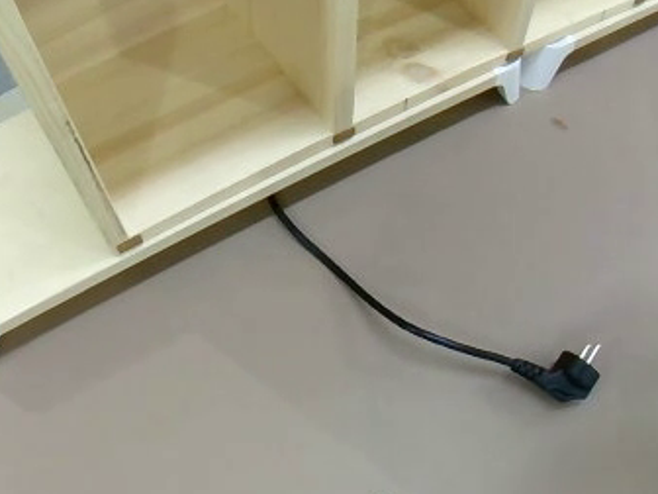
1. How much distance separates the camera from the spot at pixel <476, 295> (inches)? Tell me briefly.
From the lens, the spot at pixel <476, 295> is about 22.7 in away.
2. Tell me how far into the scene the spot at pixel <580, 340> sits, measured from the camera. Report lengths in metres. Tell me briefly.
The depth of the spot at pixel <580, 340> is 0.561 m.
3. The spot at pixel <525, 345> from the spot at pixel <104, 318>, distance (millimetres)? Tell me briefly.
The spot at pixel <525, 345> and the spot at pixel <104, 318> are 344 mm apart.
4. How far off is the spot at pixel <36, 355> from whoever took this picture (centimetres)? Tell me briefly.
The estimated depth of the spot at pixel <36, 355> from the camera is 54.3 cm.
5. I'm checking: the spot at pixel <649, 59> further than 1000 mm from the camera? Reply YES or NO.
NO.
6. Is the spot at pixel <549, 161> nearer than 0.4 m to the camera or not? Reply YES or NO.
NO.
